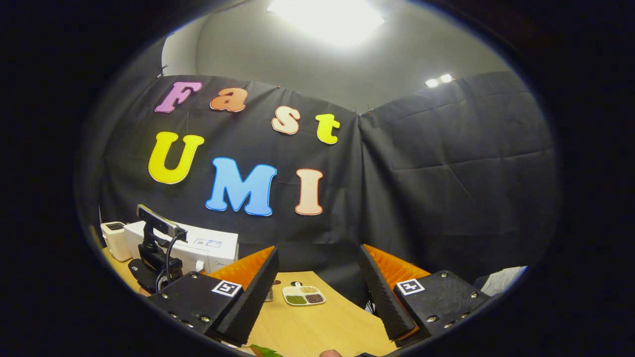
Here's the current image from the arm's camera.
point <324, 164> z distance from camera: 99.1 cm
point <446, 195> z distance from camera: 57.5 cm
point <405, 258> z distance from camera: 67.1 cm
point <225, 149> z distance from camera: 72.2 cm
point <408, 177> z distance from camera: 76.9 cm
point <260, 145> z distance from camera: 82.1 cm
